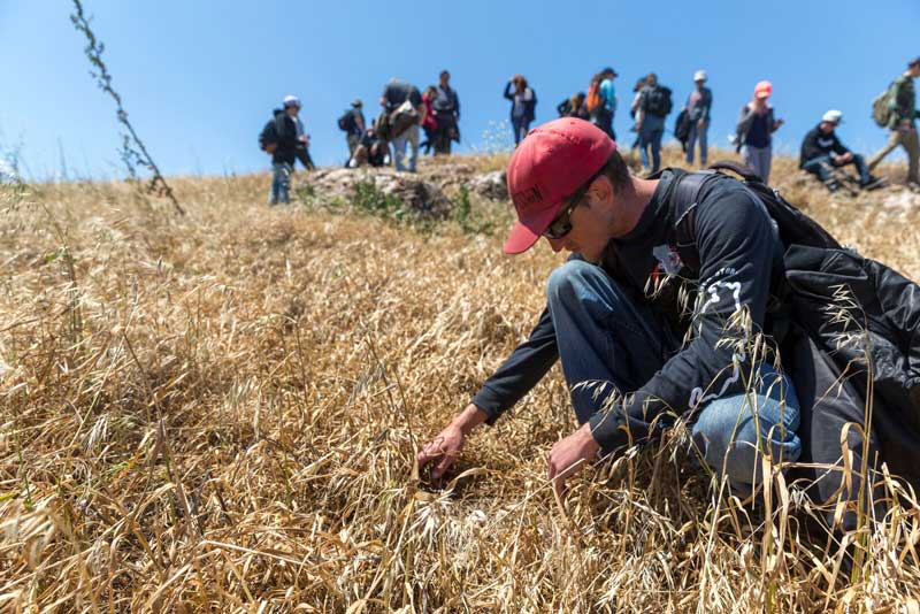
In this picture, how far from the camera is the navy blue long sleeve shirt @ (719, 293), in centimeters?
103 centimeters
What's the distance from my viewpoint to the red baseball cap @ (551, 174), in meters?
1.16 meters
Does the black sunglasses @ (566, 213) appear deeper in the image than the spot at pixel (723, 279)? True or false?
true
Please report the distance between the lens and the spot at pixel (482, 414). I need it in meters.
1.30 meters
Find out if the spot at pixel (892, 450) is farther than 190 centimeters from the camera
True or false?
false
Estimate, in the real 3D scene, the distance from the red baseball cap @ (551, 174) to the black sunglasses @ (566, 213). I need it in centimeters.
9 centimeters
